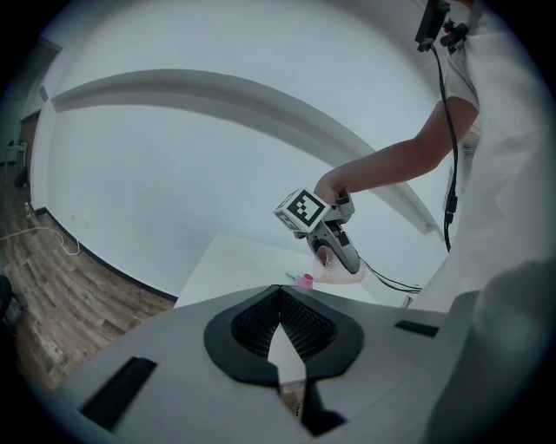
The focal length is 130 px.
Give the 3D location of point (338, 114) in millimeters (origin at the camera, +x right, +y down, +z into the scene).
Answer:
(281, -519, 493)

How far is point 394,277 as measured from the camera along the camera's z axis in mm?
1188

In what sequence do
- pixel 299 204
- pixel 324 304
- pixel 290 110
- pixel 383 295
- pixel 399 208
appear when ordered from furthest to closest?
pixel 383 295, pixel 399 208, pixel 290 110, pixel 299 204, pixel 324 304

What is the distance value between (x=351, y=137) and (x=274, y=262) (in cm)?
76.6

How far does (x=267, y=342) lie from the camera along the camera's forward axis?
82 mm

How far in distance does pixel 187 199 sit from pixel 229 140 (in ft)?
1.28

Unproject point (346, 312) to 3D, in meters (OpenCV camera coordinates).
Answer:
(0.037, 0.052, 0.061)

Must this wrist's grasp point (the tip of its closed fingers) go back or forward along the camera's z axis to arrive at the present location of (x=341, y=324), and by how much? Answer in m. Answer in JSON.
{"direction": "back", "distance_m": 0.059}

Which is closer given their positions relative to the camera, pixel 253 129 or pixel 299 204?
pixel 299 204

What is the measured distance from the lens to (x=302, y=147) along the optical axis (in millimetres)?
656

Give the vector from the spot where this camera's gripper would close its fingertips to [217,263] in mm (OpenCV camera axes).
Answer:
(-228, 94, 316)

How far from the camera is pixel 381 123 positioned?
53.9cm

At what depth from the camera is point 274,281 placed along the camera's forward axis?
450 millimetres

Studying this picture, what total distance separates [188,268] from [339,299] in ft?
3.11

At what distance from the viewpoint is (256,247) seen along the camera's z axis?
2.173 ft

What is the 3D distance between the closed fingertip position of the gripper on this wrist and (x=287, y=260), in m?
0.56

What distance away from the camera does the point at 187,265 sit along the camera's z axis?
722 mm

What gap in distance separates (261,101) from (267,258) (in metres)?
0.81

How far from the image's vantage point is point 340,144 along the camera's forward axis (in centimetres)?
68.3

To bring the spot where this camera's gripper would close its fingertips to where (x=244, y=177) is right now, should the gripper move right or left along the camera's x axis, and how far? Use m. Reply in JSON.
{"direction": "left", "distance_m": 0.192}

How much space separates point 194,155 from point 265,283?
0.70m

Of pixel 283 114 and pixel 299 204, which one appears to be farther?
pixel 283 114

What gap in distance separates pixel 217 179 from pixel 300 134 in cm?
50.5

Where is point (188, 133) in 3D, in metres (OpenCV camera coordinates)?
(-0.479, -0.469, 0.530)

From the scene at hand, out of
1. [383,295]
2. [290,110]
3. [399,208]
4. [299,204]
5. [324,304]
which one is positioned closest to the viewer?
[324,304]

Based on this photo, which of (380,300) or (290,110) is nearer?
(290,110)

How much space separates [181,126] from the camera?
50.9 cm
